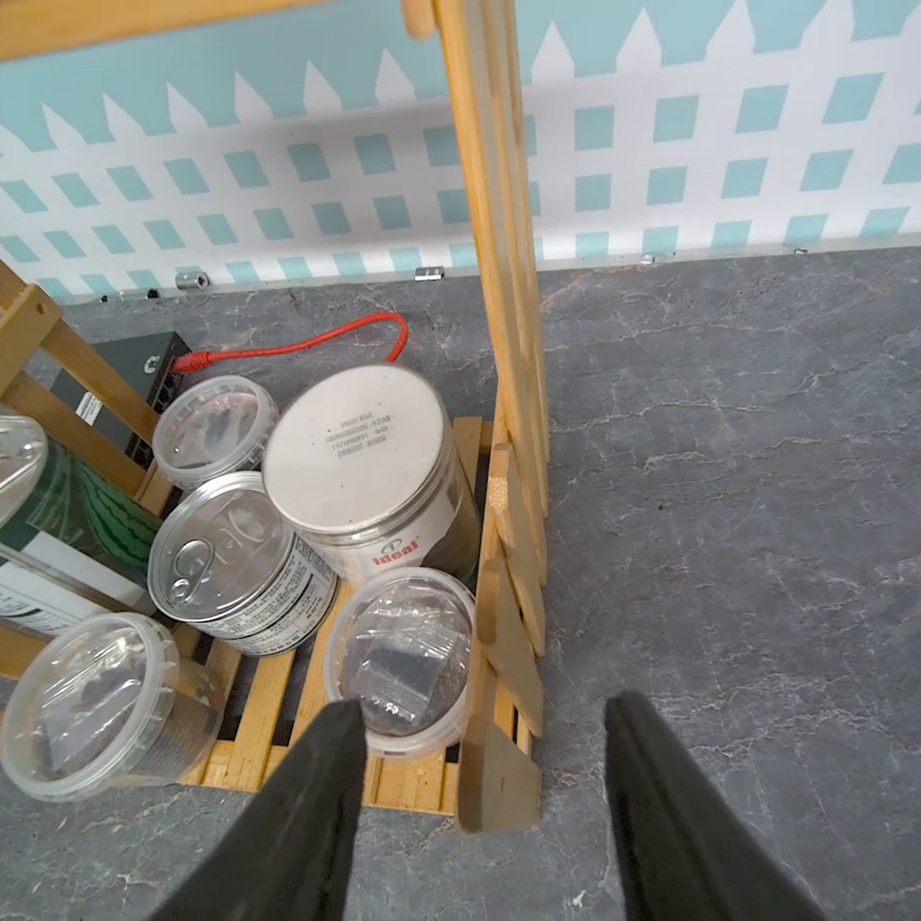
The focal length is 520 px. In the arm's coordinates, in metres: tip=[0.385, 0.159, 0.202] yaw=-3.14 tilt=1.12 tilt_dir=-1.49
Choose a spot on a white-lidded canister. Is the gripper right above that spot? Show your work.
White-lidded canister: at (357, 471)
Spot straight below the gripper: (547, 821)
Offset right in the picture ≈ -0.068 m
Offset up in the picture ≈ 0.110 m
Picture right, in the arm's axes = (cos(yaw), sin(yaw)) = (cos(-3.14), sin(-3.14)) = (-1.000, -0.002)
Picture up, in the arm's axes = (-sin(yaw), cos(yaw)) = (0.002, -1.000)
Move = offset right * picture right + offset up * picture up = -0.068 * (-1.000, -0.002) + 0.110 * (0.002, -1.000) = (0.068, -0.110) m
New position = tip + move = (0.385, 0.159) + (0.068, -0.110) = (0.453, 0.049) m
Length of the move = sqrt(0.068^2 + (-0.110)^2) = 0.129 m
Lined up (within 0.02 m)? 0.129 >= 0.02, so no
